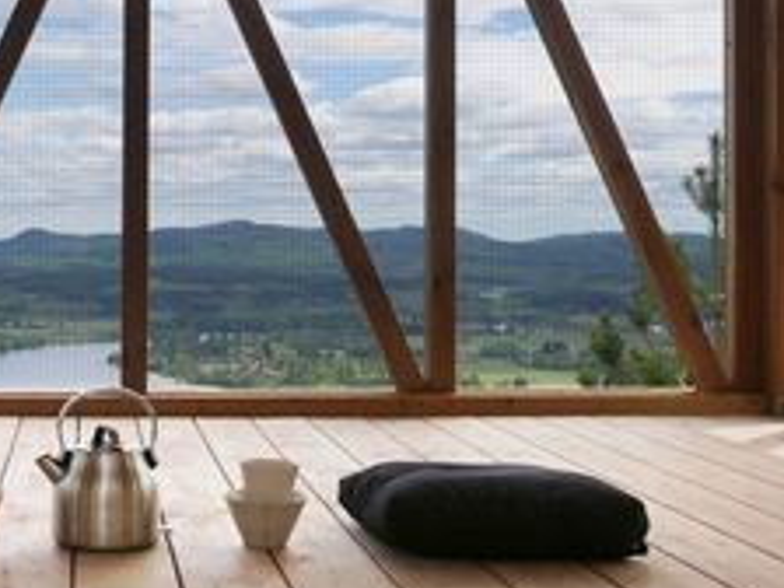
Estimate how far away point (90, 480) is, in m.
3.865
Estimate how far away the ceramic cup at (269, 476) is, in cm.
391.6
